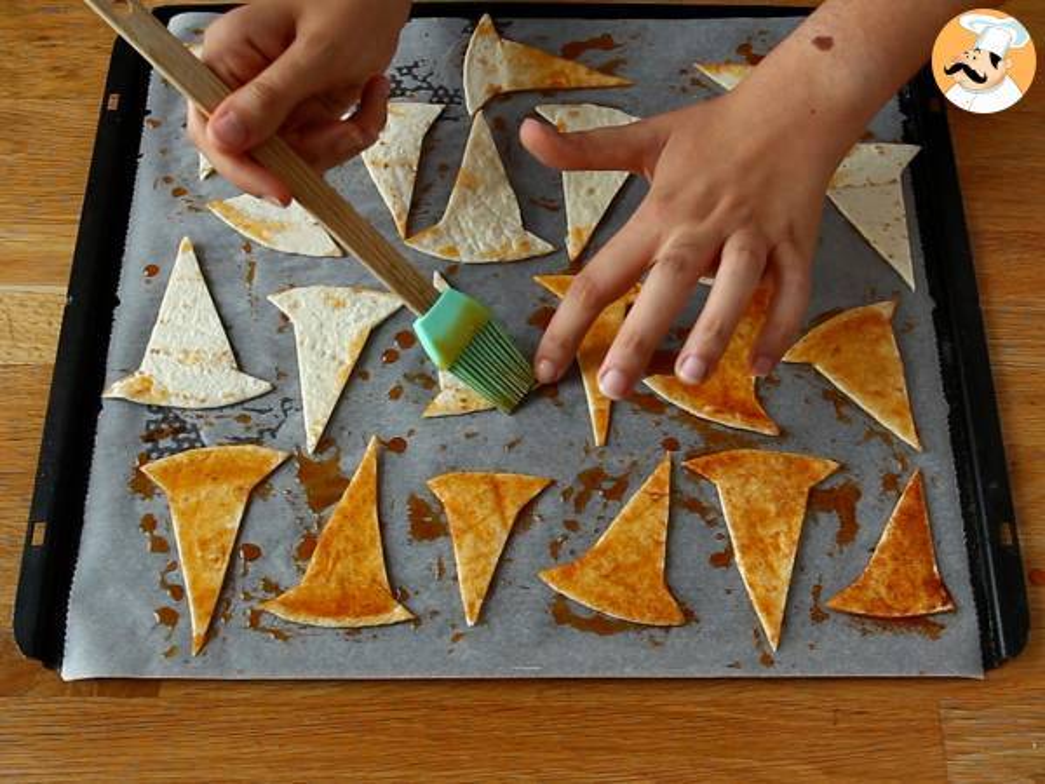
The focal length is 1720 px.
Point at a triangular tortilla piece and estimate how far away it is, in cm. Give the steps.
Location: (208, 516)
Endpoints: (192, 654), (218, 446)
Size in the image = sqrt((218 - 192)^2 + (654 - 446)^2) = 210 px
Real size ≈ 9.0 cm
Depth = focal length * real size / size in the image = 1720 * 9.0 / 210 = 73.7 cm
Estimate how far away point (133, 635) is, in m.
0.720
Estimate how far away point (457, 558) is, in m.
0.731
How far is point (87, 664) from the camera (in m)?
0.715
